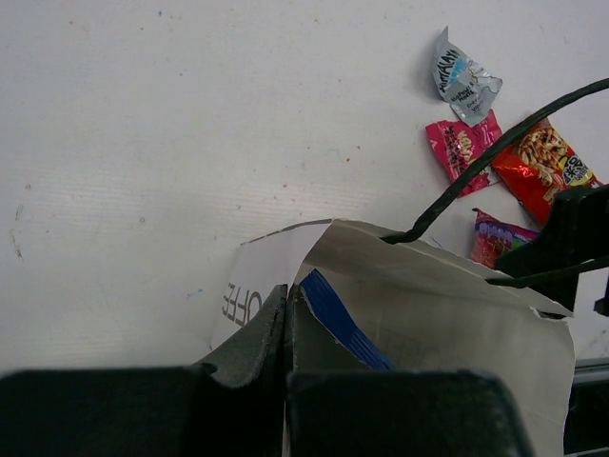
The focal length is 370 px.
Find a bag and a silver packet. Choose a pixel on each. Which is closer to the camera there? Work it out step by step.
Bag: pixel (422, 300), depth: about 24.1 cm
Silver packet: pixel (466, 86), depth: about 41.9 cm
Compare the depths: 24.1 < 41.9
Answer: bag
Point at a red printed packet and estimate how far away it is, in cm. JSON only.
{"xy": [458, 143], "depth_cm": 41.8}
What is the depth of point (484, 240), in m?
0.385
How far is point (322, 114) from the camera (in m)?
0.388
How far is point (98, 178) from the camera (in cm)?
32.2
